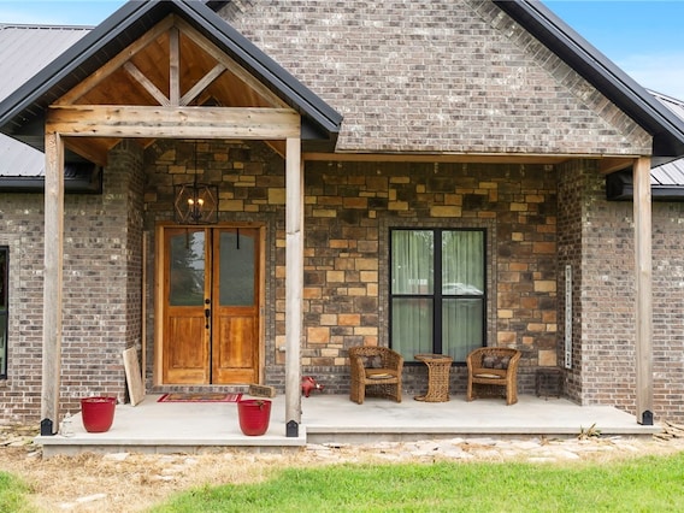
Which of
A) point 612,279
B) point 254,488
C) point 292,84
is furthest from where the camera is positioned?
point 612,279

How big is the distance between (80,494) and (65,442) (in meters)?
1.32

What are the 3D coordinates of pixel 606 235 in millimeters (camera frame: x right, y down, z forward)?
(3409, -272, 9616)

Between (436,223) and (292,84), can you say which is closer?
(292,84)

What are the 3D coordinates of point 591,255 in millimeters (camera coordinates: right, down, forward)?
(3213, -8, 9584)

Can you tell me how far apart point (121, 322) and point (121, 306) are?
194mm

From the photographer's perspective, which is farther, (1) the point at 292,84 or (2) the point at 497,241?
(2) the point at 497,241

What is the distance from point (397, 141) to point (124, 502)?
4.80 meters

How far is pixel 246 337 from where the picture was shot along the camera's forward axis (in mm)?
10265

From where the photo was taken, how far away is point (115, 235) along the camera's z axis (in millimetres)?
9255

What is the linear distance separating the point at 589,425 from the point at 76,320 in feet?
20.3

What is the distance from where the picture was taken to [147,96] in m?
8.96

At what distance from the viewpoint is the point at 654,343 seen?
32.0 ft

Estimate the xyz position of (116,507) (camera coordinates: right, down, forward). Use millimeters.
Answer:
(-1739, 1933, 5715)

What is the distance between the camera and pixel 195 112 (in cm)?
745

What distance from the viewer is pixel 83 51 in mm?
7023

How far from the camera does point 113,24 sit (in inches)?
276

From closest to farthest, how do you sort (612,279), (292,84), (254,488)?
(254,488)
(292,84)
(612,279)

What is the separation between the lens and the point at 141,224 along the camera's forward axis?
10.0 m

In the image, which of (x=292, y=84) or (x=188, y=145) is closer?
(x=292, y=84)

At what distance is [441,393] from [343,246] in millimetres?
2363

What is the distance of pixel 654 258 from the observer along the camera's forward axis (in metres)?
9.78

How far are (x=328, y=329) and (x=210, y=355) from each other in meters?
1.66
